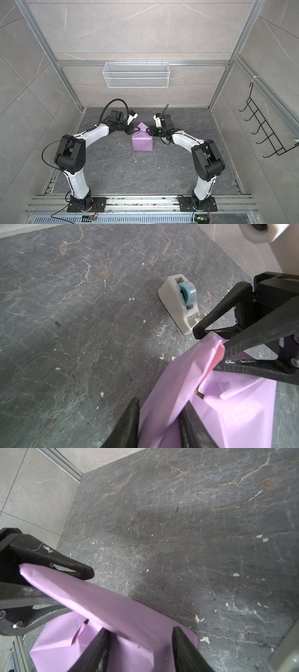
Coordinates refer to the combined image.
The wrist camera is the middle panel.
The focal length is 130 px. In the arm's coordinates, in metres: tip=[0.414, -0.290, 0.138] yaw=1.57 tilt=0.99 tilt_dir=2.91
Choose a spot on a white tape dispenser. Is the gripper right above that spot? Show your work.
White tape dispenser: at (178, 302)
Going straight down, the gripper lands at: (158, 406)
Error right in the image ≈ 0.073 m
Error up in the image ≈ 0.173 m
Image right, in the arm's axes = (cos(yaw), sin(yaw)) = (cos(1.57), sin(1.57)) = (0.001, 1.000)
Image up, in the arm's axes = (-sin(yaw), cos(yaw)) = (-1.000, 0.001)
Move = error right * image right + error up * image up = 0.073 * (0.001, 1.000) + 0.173 * (-1.000, 0.001) = (-0.173, 0.073) m
Goal = tip + move = (0.414, -0.290) + (-0.173, 0.073) = (0.241, -0.217) m
Length of the move = sqrt((-0.173)^2 + 0.073^2) = 0.188 m
Lined up (within 0.02 m)? 0.188 >= 0.02, so no
